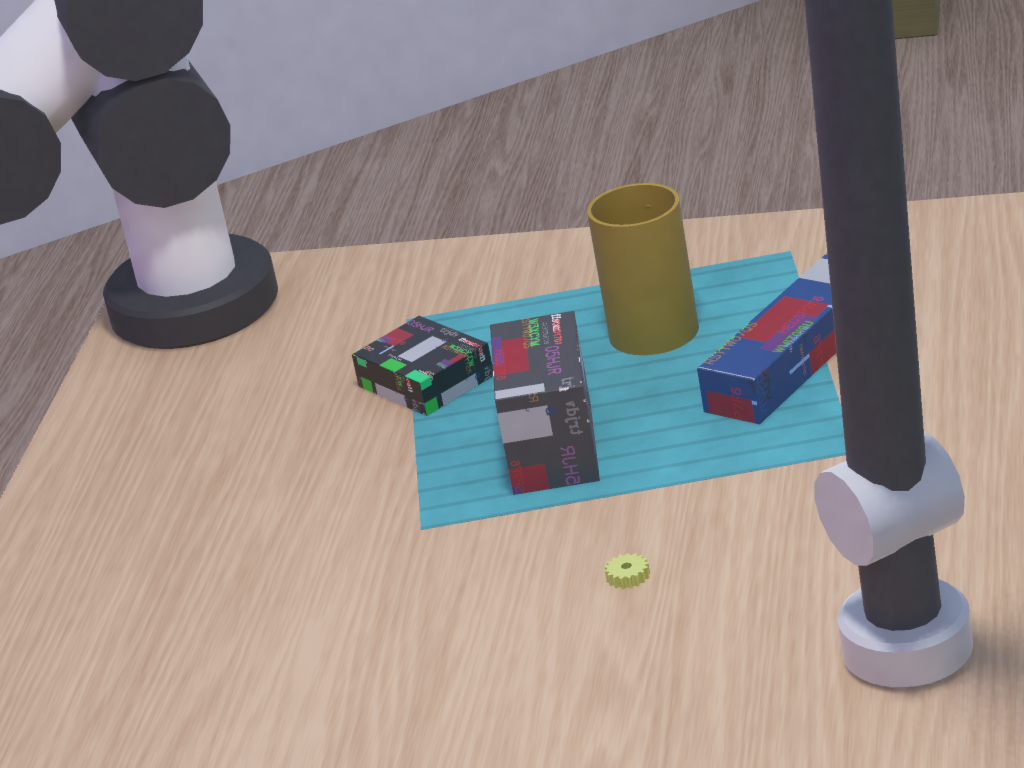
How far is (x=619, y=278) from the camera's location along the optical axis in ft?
7.40

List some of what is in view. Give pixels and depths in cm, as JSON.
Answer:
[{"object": "box", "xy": [423, 365], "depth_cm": 226.6}, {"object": "mug", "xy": [643, 268], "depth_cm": 224.6}]

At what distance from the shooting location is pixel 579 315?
235.9 centimetres

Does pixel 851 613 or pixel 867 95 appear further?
pixel 851 613

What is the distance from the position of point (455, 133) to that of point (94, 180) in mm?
581

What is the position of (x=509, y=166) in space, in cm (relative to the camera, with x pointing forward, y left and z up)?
(460.2, 0.4, 33.9)

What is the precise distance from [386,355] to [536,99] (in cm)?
255.6

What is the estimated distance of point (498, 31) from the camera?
482.0 cm

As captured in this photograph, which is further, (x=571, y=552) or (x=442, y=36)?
(x=442, y=36)

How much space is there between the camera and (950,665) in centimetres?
185.9

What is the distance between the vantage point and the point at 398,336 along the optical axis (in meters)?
2.31

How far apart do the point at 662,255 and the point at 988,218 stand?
30.7cm

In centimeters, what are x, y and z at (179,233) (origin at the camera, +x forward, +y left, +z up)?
(240.3, 27.1, 12.2)

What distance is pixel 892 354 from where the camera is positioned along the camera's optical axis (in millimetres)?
1753

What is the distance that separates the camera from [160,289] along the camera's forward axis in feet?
7.97

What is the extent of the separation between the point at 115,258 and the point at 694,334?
2.38 metres

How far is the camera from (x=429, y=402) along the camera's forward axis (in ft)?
7.40

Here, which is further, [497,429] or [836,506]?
[497,429]
